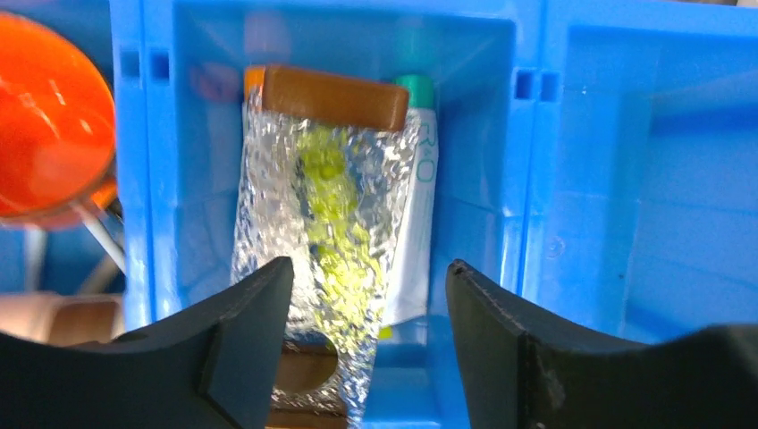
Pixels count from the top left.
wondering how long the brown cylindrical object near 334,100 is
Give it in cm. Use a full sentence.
Physically, the brown cylindrical object near 334,100 is about 5.7 cm in length.
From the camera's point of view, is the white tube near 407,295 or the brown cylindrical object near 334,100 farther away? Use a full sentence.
Comparing how far the brown cylindrical object near 334,100 and the white tube near 407,295 are from the camera, the farther is the white tube.
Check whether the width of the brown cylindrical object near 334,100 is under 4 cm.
yes
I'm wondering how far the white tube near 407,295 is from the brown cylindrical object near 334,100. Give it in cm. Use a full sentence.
In the real scene, the brown cylindrical object near 334,100 and the white tube near 407,295 are separated by 14.7 cm, point to point.
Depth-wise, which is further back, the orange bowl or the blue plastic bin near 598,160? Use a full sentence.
Of the two, the orange bowl and the blue plastic bin near 598,160, the farther is the blue plastic bin.
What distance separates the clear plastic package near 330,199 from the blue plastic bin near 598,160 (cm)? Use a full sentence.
Measured in 3D, the distance from the clear plastic package near 330,199 to the blue plastic bin near 598,160 is 21.0 cm.
